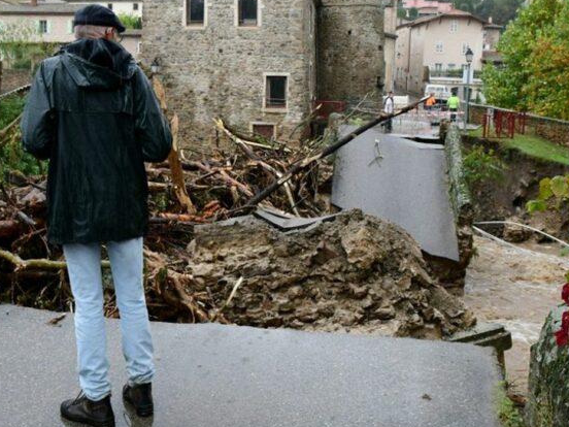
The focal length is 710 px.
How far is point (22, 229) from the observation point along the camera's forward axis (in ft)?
19.4

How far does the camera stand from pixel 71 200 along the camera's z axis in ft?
10.8

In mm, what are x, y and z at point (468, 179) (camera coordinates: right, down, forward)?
(6146, -1122, 23948)

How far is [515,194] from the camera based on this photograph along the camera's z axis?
24.8 metres

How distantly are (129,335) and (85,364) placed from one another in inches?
9.7

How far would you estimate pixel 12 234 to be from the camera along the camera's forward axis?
585 cm

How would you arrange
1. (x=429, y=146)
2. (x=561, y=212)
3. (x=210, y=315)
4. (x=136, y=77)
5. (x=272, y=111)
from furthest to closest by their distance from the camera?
(x=272, y=111) > (x=561, y=212) > (x=429, y=146) > (x=210, y=315) > (x=136, y=77)

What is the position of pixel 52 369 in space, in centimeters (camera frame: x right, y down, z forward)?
(-133, 89, 407)

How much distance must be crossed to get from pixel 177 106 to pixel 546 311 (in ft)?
88.7

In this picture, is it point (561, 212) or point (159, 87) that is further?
point (561, 212)

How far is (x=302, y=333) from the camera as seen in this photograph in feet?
15.5

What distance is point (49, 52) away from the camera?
128 ft

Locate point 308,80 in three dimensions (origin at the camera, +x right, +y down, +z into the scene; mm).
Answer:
(1237, -6784, 36449)

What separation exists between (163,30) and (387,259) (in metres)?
31.8

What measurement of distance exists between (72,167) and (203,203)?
17.8 ft

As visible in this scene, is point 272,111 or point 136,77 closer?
point 136,77

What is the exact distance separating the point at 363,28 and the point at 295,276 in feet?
115

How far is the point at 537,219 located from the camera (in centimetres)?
2457

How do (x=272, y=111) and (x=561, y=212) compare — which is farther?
(x=272, y=111)

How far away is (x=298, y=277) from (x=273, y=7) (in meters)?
30.4

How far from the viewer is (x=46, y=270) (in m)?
5.67

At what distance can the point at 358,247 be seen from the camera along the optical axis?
593 centimetres

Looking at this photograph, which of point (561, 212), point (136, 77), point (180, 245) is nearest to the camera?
point (136, 77)
